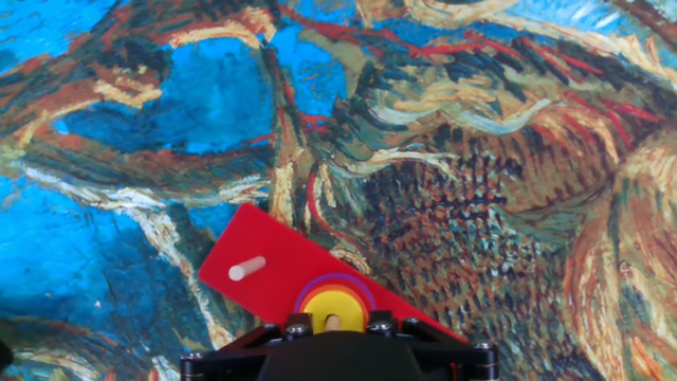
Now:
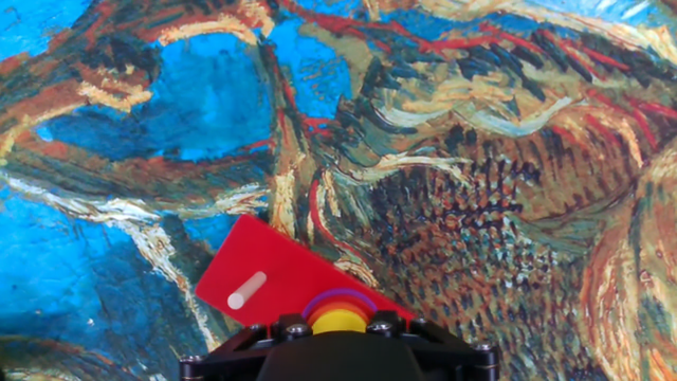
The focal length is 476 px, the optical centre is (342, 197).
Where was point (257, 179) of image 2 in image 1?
[258, 171]
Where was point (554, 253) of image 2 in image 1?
[537, 243]
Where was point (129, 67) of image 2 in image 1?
[142, 67]
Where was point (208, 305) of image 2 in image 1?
[210, 288]
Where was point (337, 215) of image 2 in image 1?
[333, 205]
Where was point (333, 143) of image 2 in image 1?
[329, 138]
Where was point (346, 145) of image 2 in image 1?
[341, 140]
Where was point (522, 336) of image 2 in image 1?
[508, 322]
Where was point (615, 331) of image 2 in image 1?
[597, 319]
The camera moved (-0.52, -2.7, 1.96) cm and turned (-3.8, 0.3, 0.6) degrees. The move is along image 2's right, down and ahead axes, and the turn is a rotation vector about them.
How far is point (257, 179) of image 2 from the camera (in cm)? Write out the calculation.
In image 1: (258, 171)
Lens distortion: small
Without the rotation = (258, 171) rotated by (3.8, -0.3, -0.6) degrees = (254, 140)
Parallax in y = 140 − 179 = -39 px
Pixels from centre = 140 − 197 = -57 px
Depth = (focal length × move down − pixels from centre × move ahead) ÷ parallax = (476 × (-2.7) − (-57) × 1.96) ÷ (-39) = (-1285.2 − (-111.72)) ÷ (-39) = -1173.48 ÷ (-39) = 30.1 cm
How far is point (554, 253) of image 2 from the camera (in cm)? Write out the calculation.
In image 1: (537, 243)
Lens distortion: small
Without the rotation = (537, 243) rotated by (3.8, -0.3, -0.6) degrees = (534, 209)
Parallax in y = 209 − 253 = -44 px
Pixels from centre = 209 − 197 = 12 px
Depth = (focal length × move down − pixels from centre × move ahead) ÷ parallax = (476 × (-2.7) − 12 × 1.96) ÷ (-44) = (-1285.2 − 23.52) ÷ (-44) = -1308.72 ÷ (-44) = 29.7 cm
